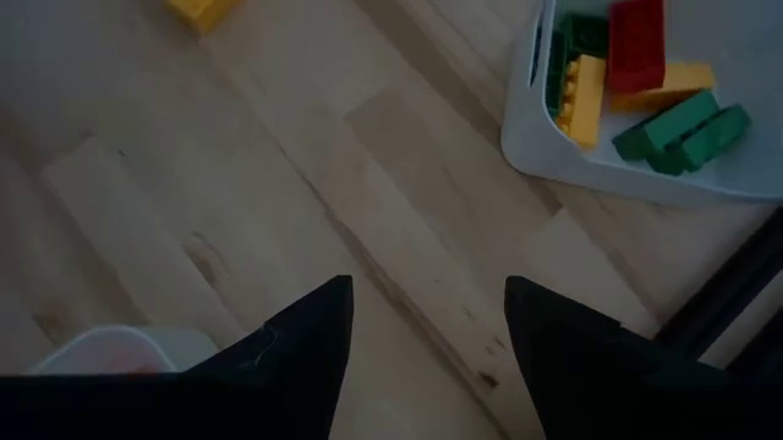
Prompt: Let's figure out how wide the green block @ (658, 133) is. A rough figure will do.
Response: 3cm

Prompt: Find the distance between the green block @ (658, 133) and the yellow block @ (689, 78). A rough figure will do.
Response: 5cm

Prompt: what depth is the yellow block @ (689, 78) at
A rough figure will do.
Response: 28cm

Prompt: What distance separates the green block @ (658, 133) from the camera? A rough figure will do.
Response: 27cm

